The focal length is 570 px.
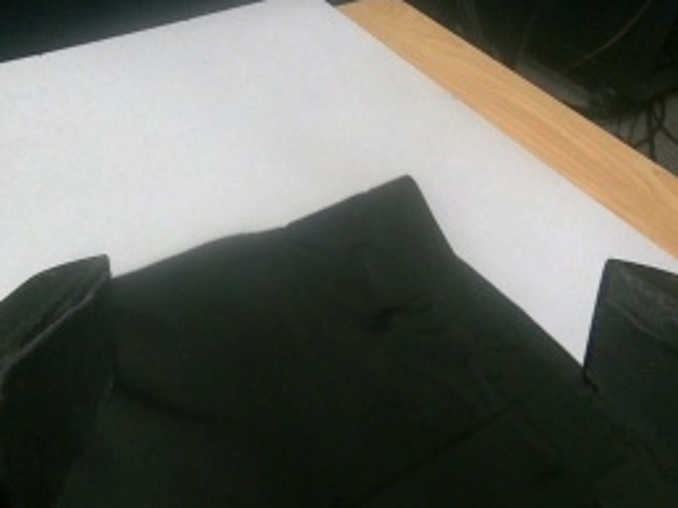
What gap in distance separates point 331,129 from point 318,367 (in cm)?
19.0

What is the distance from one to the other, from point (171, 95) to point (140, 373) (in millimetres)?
230

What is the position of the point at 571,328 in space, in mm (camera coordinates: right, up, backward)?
(113, -37, -288)

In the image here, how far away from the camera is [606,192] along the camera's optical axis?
15.76 inches

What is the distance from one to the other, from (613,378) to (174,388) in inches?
7.48

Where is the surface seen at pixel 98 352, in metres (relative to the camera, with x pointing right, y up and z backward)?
(-0.036, -0.015, -0.081)

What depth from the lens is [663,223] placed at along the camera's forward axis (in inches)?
15.10

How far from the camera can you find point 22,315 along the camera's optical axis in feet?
0.228

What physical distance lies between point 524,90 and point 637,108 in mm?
1287

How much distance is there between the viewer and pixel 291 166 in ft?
1.165

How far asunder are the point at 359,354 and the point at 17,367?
204mm

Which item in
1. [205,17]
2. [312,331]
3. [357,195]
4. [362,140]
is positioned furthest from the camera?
[205,17]

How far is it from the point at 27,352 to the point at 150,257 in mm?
239

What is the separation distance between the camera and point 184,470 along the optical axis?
0.703 ft

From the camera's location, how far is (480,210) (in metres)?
0.342

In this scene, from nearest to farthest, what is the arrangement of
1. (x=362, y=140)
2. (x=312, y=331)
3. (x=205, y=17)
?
(x=312, y=331)
(x=362, y=140)
(x=205, y=17)

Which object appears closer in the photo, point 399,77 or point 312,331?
point 312,331

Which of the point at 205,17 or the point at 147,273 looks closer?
the point at 147,273

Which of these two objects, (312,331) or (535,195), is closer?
(312,331)

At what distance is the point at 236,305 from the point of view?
0.891 ft

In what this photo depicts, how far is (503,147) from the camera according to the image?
0.387 m

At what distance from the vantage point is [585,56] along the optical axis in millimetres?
1419

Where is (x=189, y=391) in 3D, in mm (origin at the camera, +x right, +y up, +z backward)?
(-64, -58, -237)
